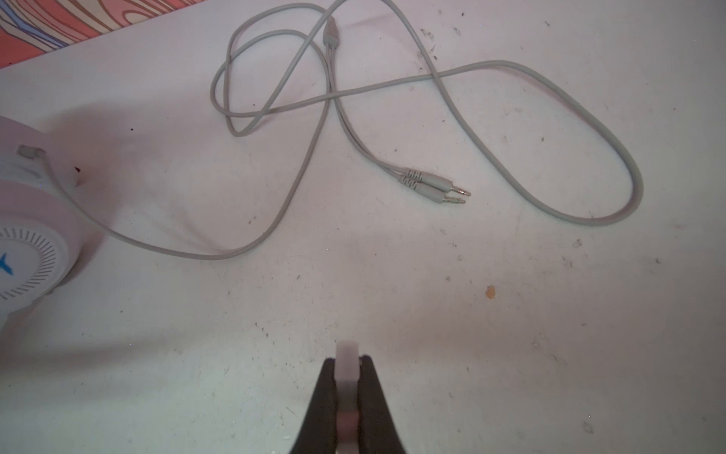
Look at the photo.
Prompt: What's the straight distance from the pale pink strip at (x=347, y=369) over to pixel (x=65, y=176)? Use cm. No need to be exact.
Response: 32 cm.

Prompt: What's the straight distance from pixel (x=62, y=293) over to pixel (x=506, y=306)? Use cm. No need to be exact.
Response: 36 cm.

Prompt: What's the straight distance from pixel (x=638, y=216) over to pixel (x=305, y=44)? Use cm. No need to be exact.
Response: 29 cm.

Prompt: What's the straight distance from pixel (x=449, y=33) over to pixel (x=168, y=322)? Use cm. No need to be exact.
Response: 34 cm.

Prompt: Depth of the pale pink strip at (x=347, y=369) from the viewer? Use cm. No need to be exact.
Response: 8 cm.

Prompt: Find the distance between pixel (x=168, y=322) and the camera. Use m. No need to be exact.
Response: 0.20 m.

